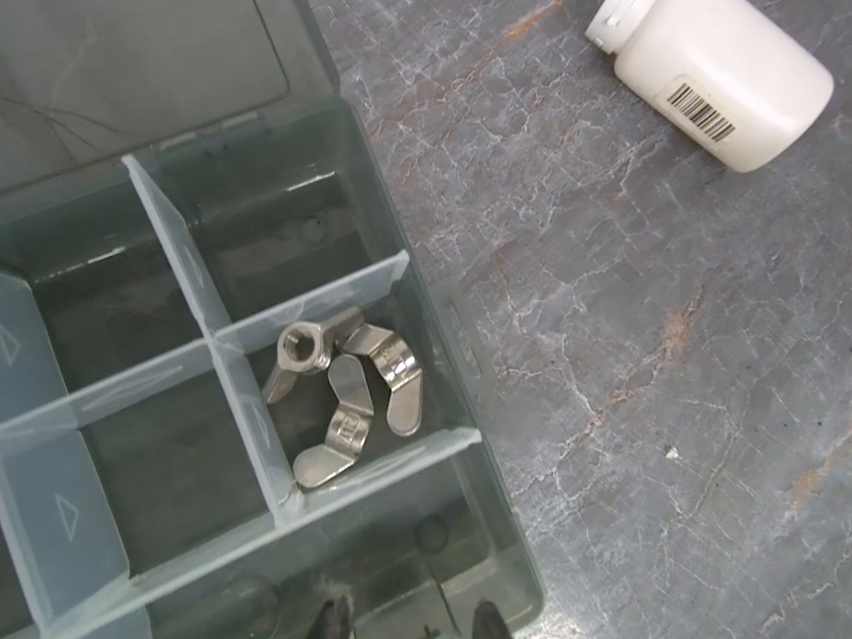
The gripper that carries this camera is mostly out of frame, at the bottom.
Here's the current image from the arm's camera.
Hey, is the white bottle at 721,71 within 200 millimetres of your fingertips right now? Write 1 for yes and 0 for no. Answer: 0
What is the remaining forward travel for the fingers to reach the dark grey organizer box at 36,559 (mm)? Answer: The dark grey organizer box at 36,559 is 41 millimetres ahead.
Operator question: is the dark grey organizer box at 36,559 on the right of the gripper? Write 1 for yes and 0 for no. Answer: 0
